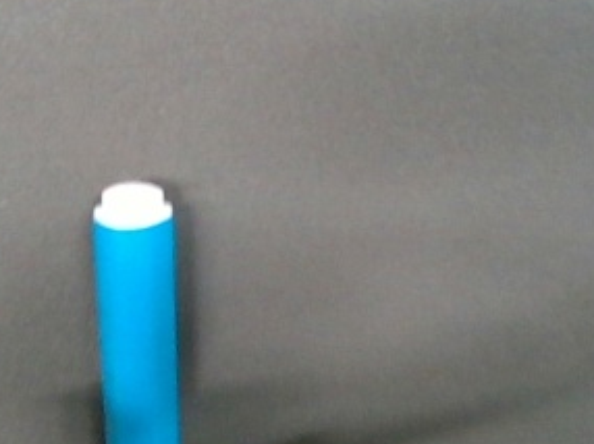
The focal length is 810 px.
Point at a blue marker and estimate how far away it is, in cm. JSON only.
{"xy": [140, 407], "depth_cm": 15.7}
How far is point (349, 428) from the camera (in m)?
0.168
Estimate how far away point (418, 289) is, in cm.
16.0
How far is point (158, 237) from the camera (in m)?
0.148
